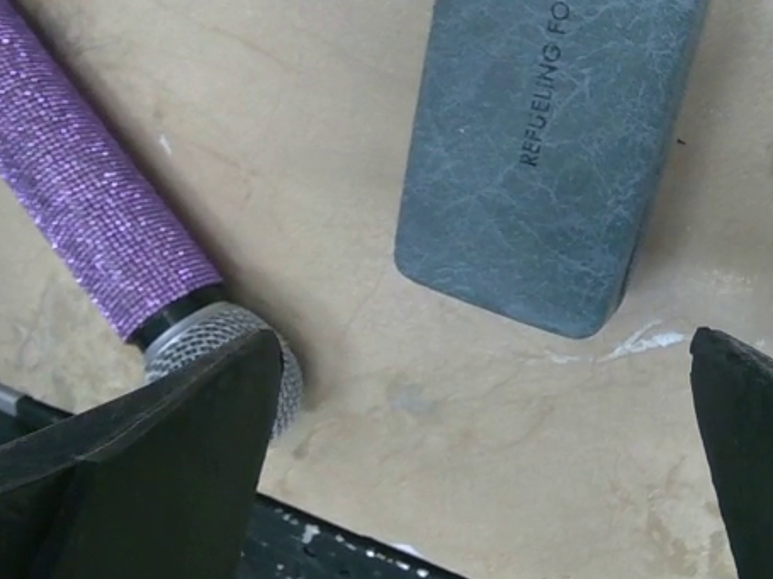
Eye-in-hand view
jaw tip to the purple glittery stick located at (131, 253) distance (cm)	16
